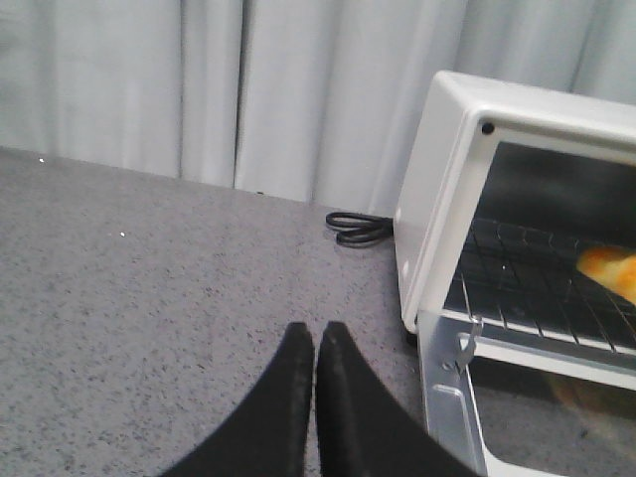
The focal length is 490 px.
Q: Range to the white curtain located at [198, 90] in centimetres?
A: Approximately 61.1 cm.
Q: Quick one: depth of pixel [4, 99] in centimetres?
A: Approximately 63.8 cm.
Q: Give me the range from the camera to pixel [560, 256]. Give it in centimetres.
A: Approximately 52.2 cm.
Q: Is it pixel [612, 145] or pixel [6, 170] that's farther from the camera?
A: Pixel [6, 170].
Q: Give me the depth of pixel [118, 164]. Give it in centimetres.
A: Approximately 66.3 cm.
Q: How far back from the lens is pixel [352, 23] in centimetres?
A: Approximately 57.5 cm.
